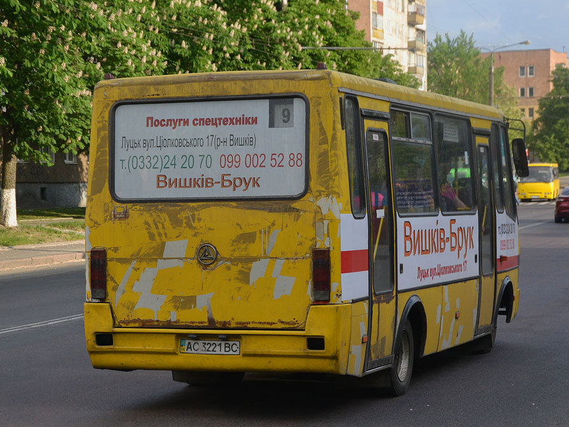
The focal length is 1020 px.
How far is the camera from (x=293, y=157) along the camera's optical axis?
7006 millimetres

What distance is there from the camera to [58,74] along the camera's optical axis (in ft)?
82.2

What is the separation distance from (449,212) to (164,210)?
2.90m

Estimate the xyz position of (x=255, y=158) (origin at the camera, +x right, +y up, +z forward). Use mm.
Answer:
(-201, 381, 7110)

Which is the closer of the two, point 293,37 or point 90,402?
point 90,402

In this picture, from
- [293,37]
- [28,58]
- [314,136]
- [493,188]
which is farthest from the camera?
[293,37]

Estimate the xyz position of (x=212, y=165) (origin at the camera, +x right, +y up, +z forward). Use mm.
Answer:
(-508, 340, 7199)

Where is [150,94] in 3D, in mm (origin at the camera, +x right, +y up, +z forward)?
(-962, 850, 7311)

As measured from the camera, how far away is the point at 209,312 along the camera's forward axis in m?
7.04

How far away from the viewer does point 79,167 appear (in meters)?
49.2

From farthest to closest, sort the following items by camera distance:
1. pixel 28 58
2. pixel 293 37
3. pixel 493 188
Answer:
pixel 293 37
pixel 28 58
pixel 493 188

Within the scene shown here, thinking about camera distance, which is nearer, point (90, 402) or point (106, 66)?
point (90, 402)

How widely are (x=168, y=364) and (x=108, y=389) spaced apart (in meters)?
1.37

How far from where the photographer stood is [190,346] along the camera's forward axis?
706 centimetres

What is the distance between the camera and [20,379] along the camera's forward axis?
341 inches

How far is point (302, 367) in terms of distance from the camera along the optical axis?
6837 millimetres

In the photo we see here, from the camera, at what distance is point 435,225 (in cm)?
861

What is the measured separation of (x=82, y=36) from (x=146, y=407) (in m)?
20.1

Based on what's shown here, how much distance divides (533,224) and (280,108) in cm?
3283

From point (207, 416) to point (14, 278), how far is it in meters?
13.0

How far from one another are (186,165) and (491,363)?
157 inches

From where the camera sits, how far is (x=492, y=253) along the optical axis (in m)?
10.1
